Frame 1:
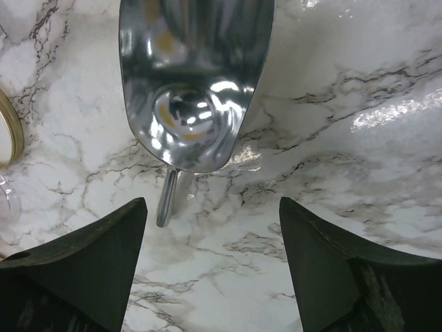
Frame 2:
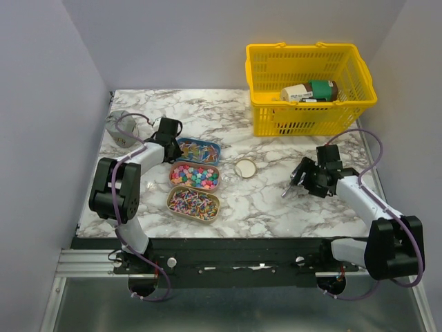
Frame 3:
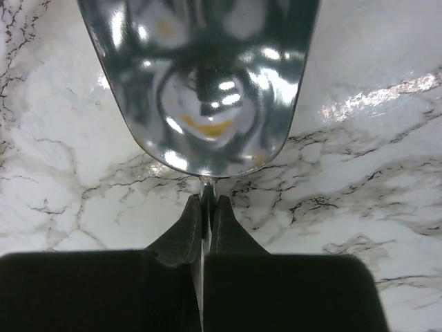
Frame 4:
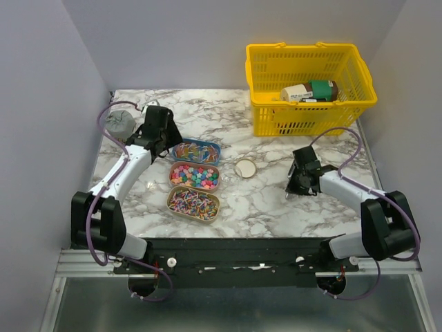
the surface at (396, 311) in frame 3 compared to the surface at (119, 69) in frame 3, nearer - the surface at (119, 69) in frame 3
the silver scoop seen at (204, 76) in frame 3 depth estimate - 112 mm
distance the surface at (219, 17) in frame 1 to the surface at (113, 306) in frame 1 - 113 mm
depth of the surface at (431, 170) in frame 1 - 145 mm
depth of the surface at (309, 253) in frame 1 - 99 mm
